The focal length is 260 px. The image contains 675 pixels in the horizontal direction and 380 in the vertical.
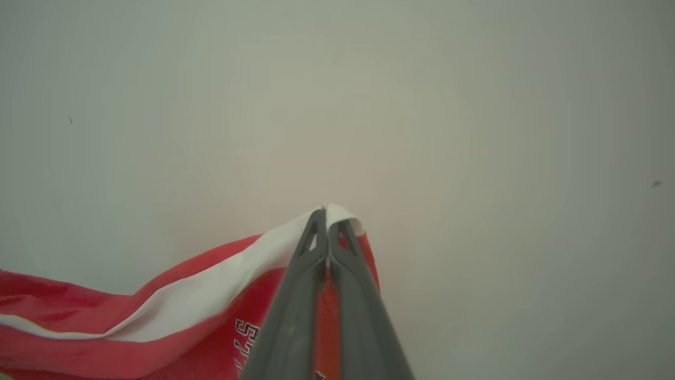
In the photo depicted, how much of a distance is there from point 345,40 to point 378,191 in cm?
10.8

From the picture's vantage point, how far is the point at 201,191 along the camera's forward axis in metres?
0.223

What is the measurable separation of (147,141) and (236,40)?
0.114 m

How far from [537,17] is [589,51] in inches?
1.61

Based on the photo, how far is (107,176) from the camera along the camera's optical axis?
230 mm

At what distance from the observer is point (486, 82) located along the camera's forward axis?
0.167m

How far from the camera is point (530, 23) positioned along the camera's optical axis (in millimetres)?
154

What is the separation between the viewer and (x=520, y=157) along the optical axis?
0.178 metres

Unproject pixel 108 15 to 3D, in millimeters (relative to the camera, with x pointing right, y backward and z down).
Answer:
(-174, -186, -133)

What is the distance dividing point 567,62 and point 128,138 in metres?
0.330

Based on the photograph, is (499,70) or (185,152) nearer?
(499,70)

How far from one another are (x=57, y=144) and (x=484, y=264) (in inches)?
15.62

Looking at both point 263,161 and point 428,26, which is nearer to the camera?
point 428,26

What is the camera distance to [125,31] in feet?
0.617

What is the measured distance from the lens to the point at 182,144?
0.209 meters

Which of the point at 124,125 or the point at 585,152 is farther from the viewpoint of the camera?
the point at 124,125

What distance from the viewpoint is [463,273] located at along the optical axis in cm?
22.6

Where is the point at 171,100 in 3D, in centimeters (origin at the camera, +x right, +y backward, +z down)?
(-12.9, -19.9, -7.0)

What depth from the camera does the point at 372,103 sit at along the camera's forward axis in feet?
0.593

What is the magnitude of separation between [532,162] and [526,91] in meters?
0.049

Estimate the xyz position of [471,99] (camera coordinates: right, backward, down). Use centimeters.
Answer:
(9.0, -17.1, -6.0)
